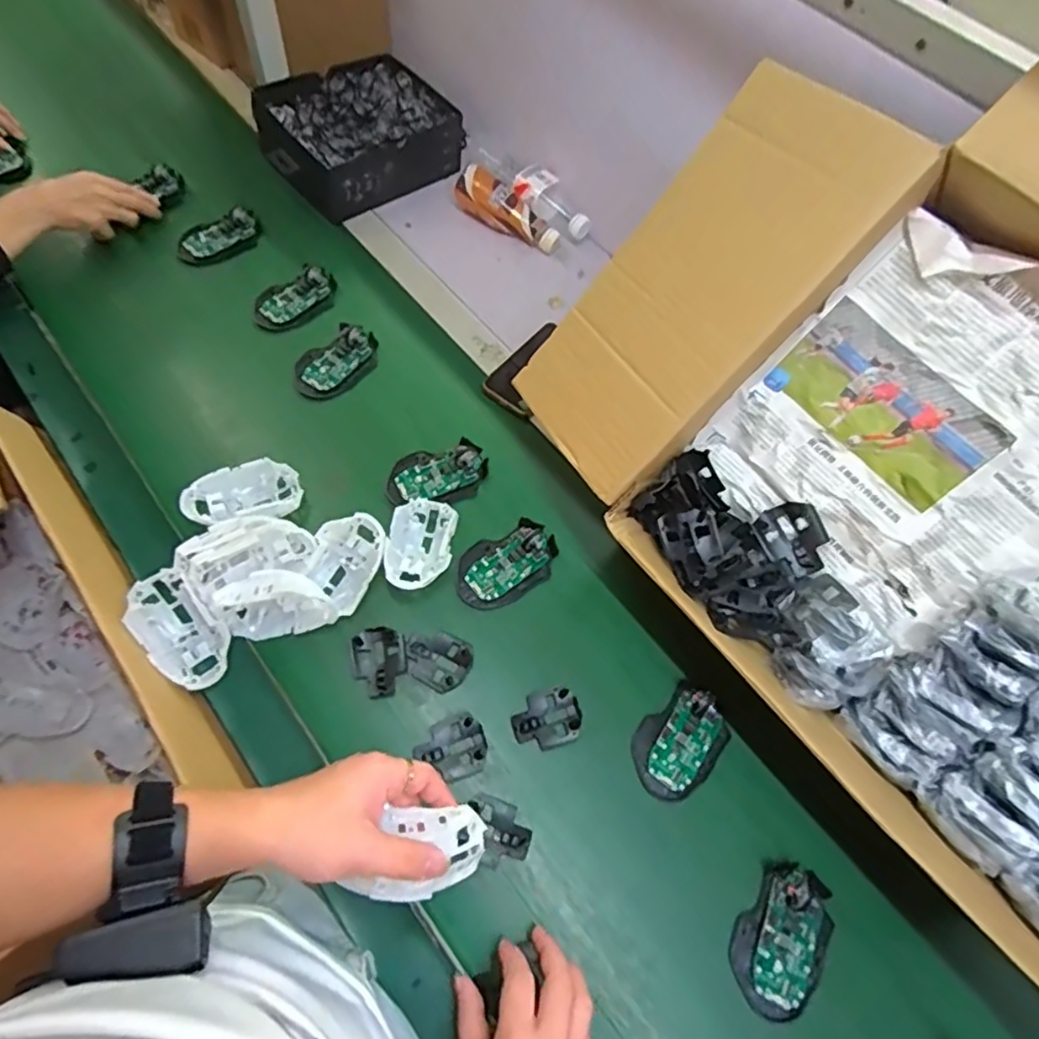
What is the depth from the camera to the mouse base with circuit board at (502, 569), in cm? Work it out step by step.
Edge pixels: (457, 593), (554, 539)
Physical span parallel to the image plane ≈ 11.8 cm
Span in pixels = √((554 - 457)² + (593 - 539)²) = 111 px
Focal length ≈ 620 px
Distance from the camera = focal length × physical span / span in pixels = 620 × 11.8 / 111 = 65.9 cm
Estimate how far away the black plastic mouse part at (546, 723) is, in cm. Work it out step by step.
Edge pixels: (511, 718), (582, 718)
Physical span parallel to the image plane ≈ 6.9 cm
Span in pixels = 582 - 511 = 71 px
Distance from the camera = focal length × physical span / span in pixels = 620 × 6.9 / 71 = 60.3 cm
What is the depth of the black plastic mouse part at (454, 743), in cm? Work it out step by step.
Edge pixels: (478, 720), (437, 770)
Physical span parallel to the image plane ≈ 6.0 cm
Span in pixels = √((478 - 437)² + (770 - 720)²) = 65 px
Distance from the camera = focal length × physical span / span in pixels = 620 × 6.0 / 65 = 57.2 cm
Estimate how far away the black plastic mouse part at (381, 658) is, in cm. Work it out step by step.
Edge pixels: (377, 626), (377, 699)
Physical span parallel to the image plane ≈ 7.1 cm
Span in pixels = 699 - 626 = 73 px
Distance from the camera = focal length × physical span / span in pixels = 620 × 7.1 / 73 = 60.3 cm
